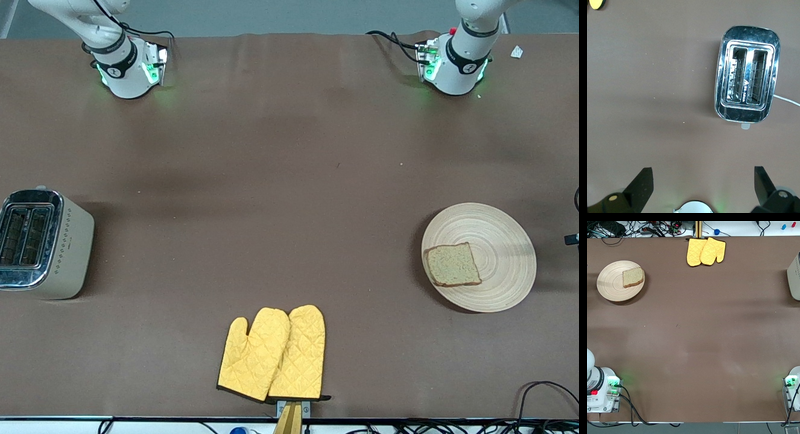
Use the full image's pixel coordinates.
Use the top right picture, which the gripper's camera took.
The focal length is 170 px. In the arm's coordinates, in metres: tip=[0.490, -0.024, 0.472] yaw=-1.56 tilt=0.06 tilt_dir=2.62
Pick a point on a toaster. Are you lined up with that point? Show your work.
Toaster: pixel (747, 87)
Going straight down, the gripper lands at: (715, 101)
Gap right in the image ≈ 0.091 m
Gap up in the image ≈ 0.061 m
Image right, in the arm's axes = (cos(yaw), sin(yaw)) = (cos(-1.56), sin(-1.56)) = (0.011, -1.000)
Image up, in the arm's axes = (-sin(yaw), cos(yaw)) = (1.000, 0.011)
Move = gap right · image right + gap up · image up = 0.091 · (0.011, -1.000) + 0.061 · (1.000, 0.011) = (0.062, -0.090) m
Target = tip + move = (0.490, -0.024) + (0.062, -0.090) = (0.552, -0.114) m
Length of the move = √(0.062² + (-0.090)²) = 0.109 m
Lined up (within 0.02 m)? 0.109 ≥ 0.02, so no
